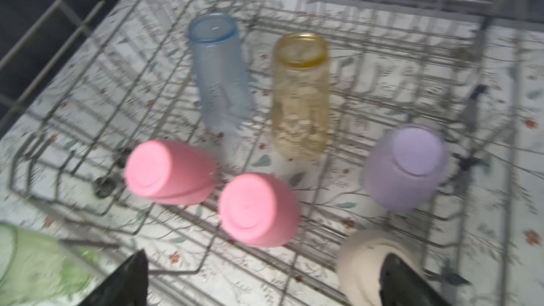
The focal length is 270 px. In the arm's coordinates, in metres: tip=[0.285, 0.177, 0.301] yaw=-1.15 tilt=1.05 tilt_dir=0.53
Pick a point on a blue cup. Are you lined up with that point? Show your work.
Blue cup: at (221, 76)
Spot straight below the gripper: (308, 293)
Error right in the image ≈ -0.090 m
Error up in the image ≈ 0.224 m
Image right, in the arm's axes = (cos(yaw), sin(yaw)) = (cos(-1.15), sin(-1.15)) = (0.408, -0.913)
Image up, in the arm's axes = (-sin(yaw), cos(yaw)) = (0.913, 0.408)
Move = error right * image right + error up * image up = -0.090 * (0.408, -0.913) + 0.224 * (0.913, 0.408) = (0.168, 0.174) m
Target = tip + move = (0.285, 0.177) + (0.168, 0.174) = (0.453, 0.351) m
Distance to move = sqrt(0.168^2 + 0.174^2) = 0.242 m
Lined up (within 0.02 m)? 0.242 >= 0.02, so no
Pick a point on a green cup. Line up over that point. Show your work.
Green cup: at (10, 266)
Spot straight below the gripper: (308, 293)
Error right in the image ≈ -0.303 m
Error up in the image ≈ 0.017 m
Image right, in the arm's axes = (cos(yaw), sin(yaw)) = (cos(-1.15), sin(-1.15)) = (0.408, -0.913)
Image up, in the arm's axes = (-sin(yaw), cos(yaw)) = (0.913, 0.408)
Move = error right * image right + error up * image up = -0.303 * (0.408, -0.913) + 0.017 * (0.913, 0.408) = (-0.108, 0.284) m
Target = tip + move = (0.285, 0.177) + (-0.108, 0.284) = (0.177, 0.461) m
Distance to move = sqrt((-0.108)^2 + 0.284^2) = 0.304 m
Lined up before the move (within 0.02 m)? 0.304 >= 0.02, so no
